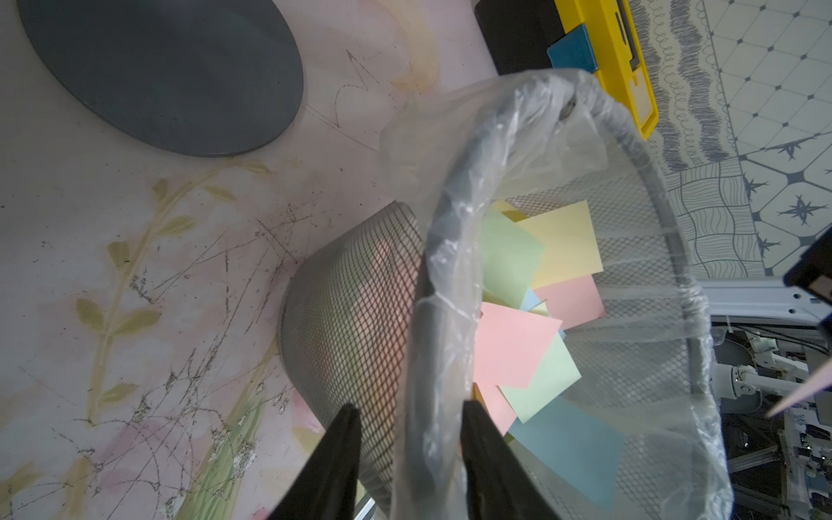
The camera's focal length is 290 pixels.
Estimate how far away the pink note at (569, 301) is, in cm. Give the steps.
Actual span ≈ 3.8 cm
Edge pixels: (562, 281), (578, 325)
Apparent span = √((578 - 562)² + (325 - 281)²) = 47 px
Distance = focal length × actual span / apparent span = 290 × 3.8 / 47 = 23.4 cm
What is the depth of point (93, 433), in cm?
21.3
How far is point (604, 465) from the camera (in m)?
0.204
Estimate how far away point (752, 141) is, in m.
0.505
